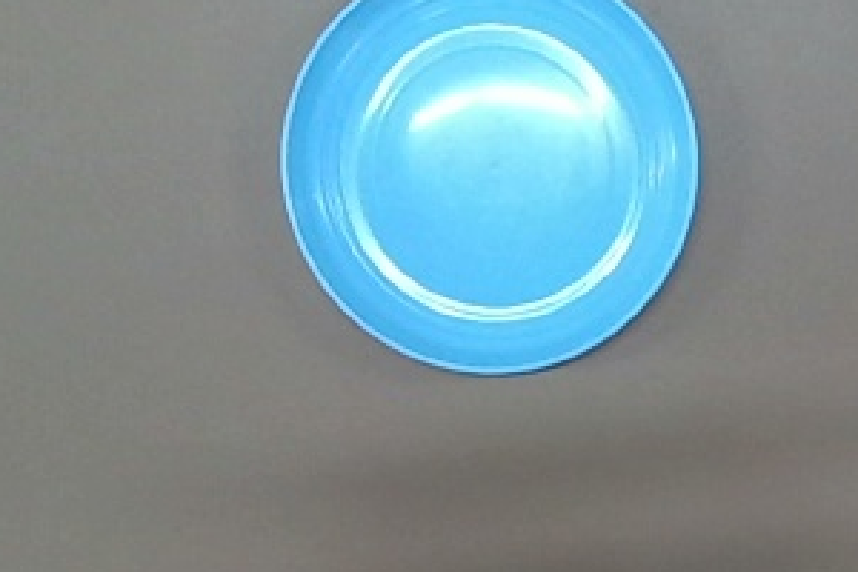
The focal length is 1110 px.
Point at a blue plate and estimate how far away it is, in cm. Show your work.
Pixel: (490, 130)
Edge pixels: (284, 163), (696, 163)
Size in the image = 696 − 284 = 412 px
True size ≈ 19.6 cm
Depth = focal length × true size ÷ size in the image = 1110 × 19.6 ÷ 412 = 52.8 cm
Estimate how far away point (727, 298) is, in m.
0.557
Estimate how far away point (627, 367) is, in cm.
56.3
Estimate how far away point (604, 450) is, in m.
0.570
